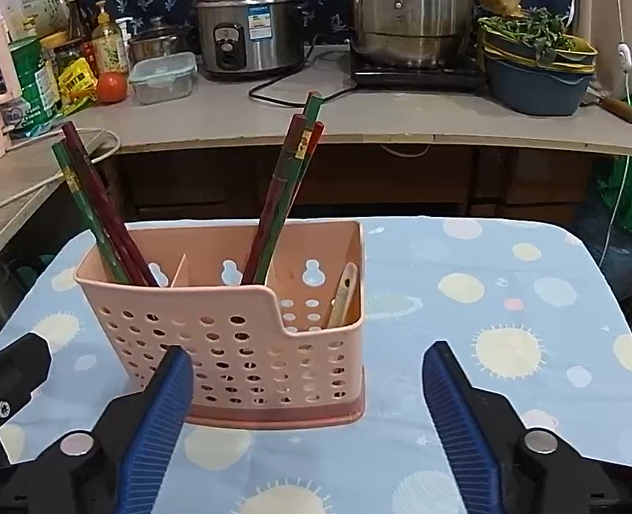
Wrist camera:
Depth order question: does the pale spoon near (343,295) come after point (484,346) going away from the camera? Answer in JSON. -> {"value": false}
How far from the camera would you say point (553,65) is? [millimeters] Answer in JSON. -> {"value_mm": 658}
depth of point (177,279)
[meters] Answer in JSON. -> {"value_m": 0.298}
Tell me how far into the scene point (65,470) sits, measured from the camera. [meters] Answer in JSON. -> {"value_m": 0.068}
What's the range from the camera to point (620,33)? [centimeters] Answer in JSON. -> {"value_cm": 85.2}
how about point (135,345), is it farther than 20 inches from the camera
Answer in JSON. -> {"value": false}
